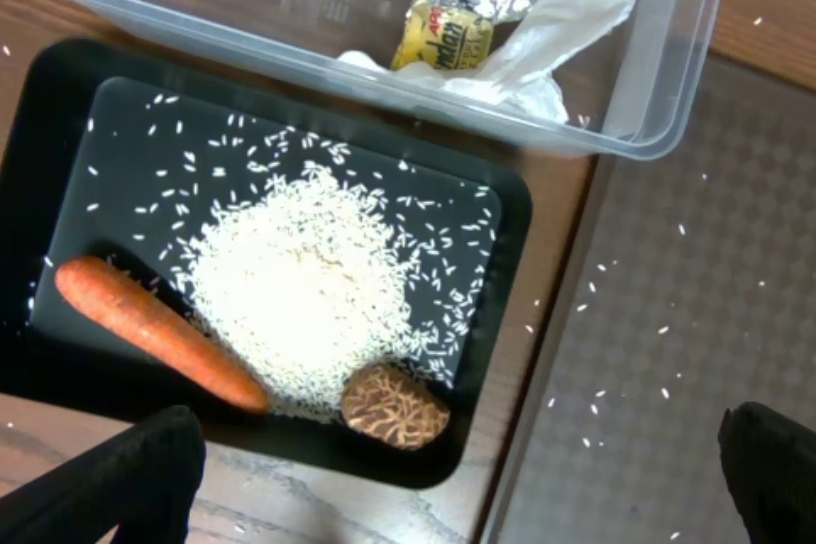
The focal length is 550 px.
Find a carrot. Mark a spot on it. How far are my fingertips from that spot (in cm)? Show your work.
Where the fingertips would meet: pixel (458, 434), depth ≈ 9.5 cm
Carrot: pixel (112, 300), depth ≈ 29.8 cm
Forward = object depth − fingertip depth = 29.8 − 9.5 = 20.3 cm
Right of the fingertips ≈ -19.1 cm
Down from the fingertips ≈ 0.0 cm
Total distance = √(forward² + right² + down²) = √(20.3² + (-19.1)² + 0.0²) = 27.9 cm
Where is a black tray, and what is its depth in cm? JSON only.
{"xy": [38, 355], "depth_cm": 31.8}
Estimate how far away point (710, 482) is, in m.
0.363
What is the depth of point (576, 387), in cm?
35.2
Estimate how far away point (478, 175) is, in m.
0.334
